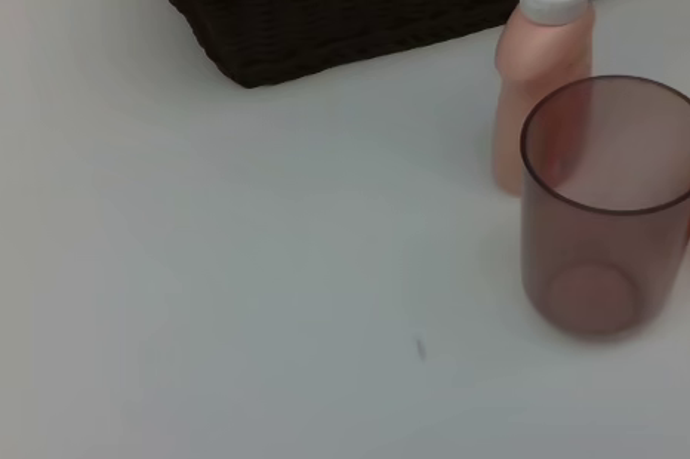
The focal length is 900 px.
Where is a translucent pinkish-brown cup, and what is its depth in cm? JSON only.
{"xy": [621, 150], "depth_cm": 37.7}
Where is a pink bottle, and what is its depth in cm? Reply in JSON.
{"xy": [545, 48], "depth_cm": 38.5}
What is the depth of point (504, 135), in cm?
42.9
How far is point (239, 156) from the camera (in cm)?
47.6
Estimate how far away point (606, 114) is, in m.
0.366
